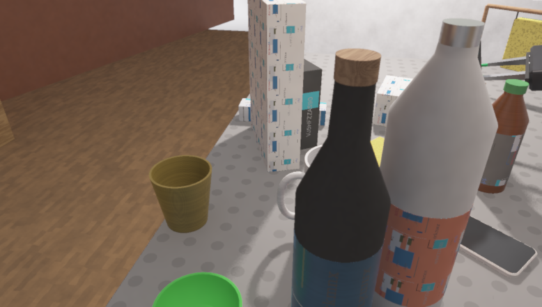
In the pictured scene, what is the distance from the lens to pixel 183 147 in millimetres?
2330

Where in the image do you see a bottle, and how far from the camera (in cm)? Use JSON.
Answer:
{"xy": [434, 168], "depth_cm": 31.8}

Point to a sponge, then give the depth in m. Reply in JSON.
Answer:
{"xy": [522, 40], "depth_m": 0.892}

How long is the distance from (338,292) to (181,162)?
1.087 feet

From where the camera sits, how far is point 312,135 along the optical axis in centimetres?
75.7

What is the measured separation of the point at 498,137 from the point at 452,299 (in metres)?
0.272

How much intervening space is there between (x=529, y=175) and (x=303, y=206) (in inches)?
22.55

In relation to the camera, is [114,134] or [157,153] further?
[114,134]

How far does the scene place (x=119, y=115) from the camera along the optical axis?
2729 mm

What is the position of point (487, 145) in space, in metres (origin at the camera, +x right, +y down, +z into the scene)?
(0.174, -0.006, 0.315)

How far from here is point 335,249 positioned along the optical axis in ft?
0.971

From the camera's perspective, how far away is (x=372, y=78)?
0.255m

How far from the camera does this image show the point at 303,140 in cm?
75.3

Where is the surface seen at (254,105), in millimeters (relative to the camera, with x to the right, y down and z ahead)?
(-32, -94, 764)

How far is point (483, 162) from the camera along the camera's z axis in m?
0.323

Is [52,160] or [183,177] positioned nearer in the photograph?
[183,177]

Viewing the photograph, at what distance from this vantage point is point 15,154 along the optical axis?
2257 mm

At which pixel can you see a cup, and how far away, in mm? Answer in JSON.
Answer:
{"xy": [184, 200], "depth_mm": 515}

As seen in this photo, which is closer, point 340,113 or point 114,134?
point 340,113

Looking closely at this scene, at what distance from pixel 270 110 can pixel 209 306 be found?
31.6 centimetres
